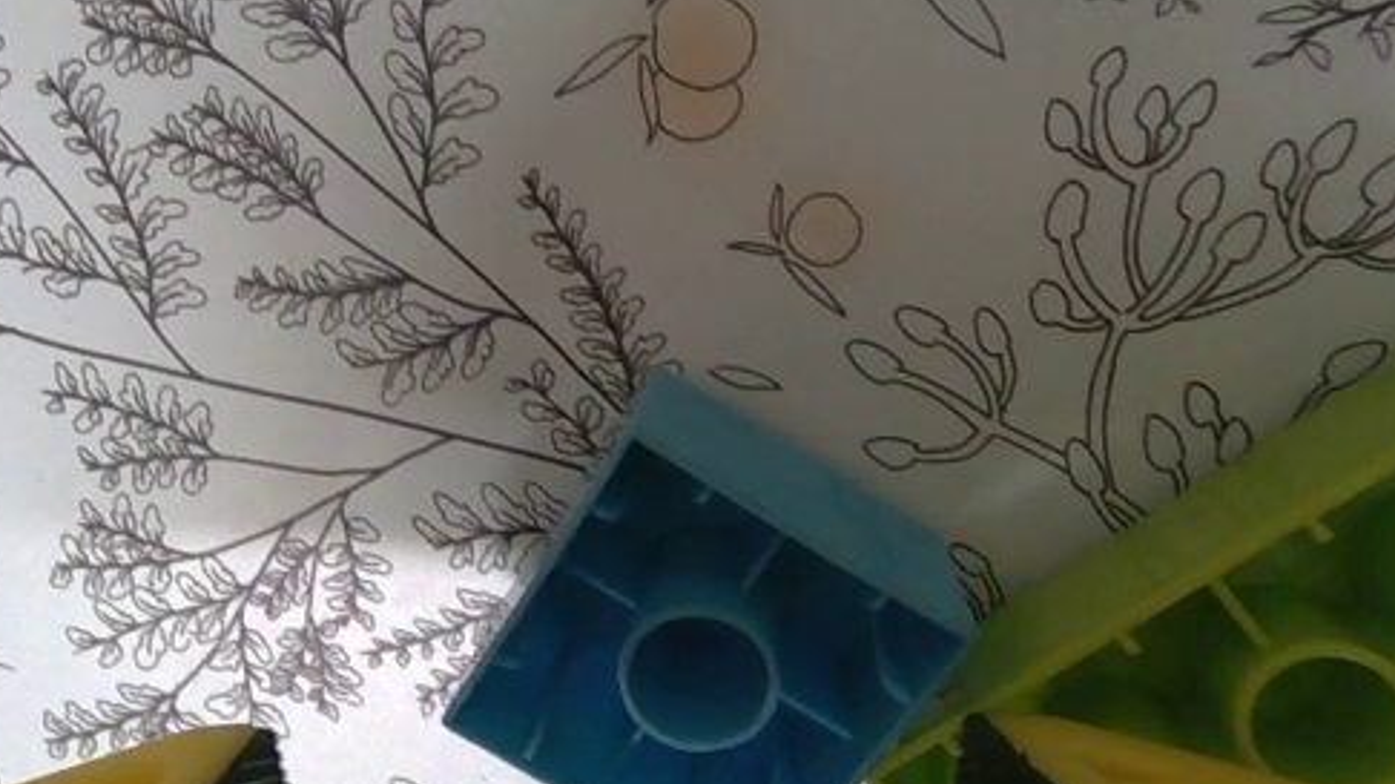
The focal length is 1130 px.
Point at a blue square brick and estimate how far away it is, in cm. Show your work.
Position in the image: (687, 638)
Edges: (553, 544), (886, 748)
Size in the image = sqrt((886 - 553)**2 + (748 - 544)**2) = 391 px
True size ~ 3.3 cm
Distance from the camera = focal length * true size / size in the image = 1130 * 3.3 / 391 = 9.5 cm
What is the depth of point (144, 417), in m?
0.12
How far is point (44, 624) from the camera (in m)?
0.12
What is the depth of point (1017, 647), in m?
0.10
